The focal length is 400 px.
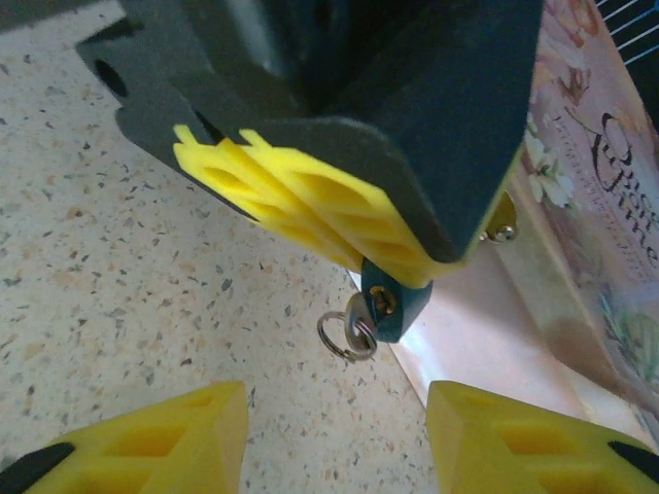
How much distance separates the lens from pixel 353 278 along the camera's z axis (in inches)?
6.91

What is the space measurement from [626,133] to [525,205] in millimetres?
120

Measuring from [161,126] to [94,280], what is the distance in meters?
0.078

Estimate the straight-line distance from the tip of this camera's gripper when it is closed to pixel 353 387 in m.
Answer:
0.075

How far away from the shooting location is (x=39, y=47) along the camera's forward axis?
0.127 meters

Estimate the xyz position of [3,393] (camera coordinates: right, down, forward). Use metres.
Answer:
(-0.083, 0.036, 0.101)

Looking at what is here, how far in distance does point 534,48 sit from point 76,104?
133mm

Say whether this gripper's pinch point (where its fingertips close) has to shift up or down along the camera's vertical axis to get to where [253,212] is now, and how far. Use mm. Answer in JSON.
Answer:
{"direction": "up", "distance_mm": 43}

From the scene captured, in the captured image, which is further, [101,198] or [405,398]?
[405,398]

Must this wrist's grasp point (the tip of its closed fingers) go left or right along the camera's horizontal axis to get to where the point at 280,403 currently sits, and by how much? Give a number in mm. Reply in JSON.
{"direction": "left", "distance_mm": 19}

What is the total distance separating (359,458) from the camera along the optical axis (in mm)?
158

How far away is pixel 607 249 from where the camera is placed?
0.447 feet

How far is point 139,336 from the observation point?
4.84 inches

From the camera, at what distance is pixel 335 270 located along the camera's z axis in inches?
6.87

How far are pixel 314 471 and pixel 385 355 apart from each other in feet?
0.185

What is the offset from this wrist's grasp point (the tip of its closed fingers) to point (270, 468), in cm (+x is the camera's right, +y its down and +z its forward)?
(-2.2, 3.9, 4.3)

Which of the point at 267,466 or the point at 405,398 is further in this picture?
the point at 405,398

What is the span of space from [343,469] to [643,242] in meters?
0.148

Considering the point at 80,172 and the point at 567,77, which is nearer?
the point at 80,172

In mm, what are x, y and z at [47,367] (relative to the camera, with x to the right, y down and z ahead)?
(-76, 32, 108)

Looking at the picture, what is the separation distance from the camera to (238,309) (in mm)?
144

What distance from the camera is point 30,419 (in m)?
0.103

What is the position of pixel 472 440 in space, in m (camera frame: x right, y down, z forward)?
(0.023, 0.031, 0.065)

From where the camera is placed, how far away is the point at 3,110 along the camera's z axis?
11.7 centimetres

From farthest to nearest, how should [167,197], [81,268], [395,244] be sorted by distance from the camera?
1. [167,197]
2. [81,268]
3. [395,244]

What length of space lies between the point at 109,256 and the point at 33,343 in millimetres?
31

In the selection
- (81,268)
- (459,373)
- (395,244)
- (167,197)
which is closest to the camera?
(395,244)
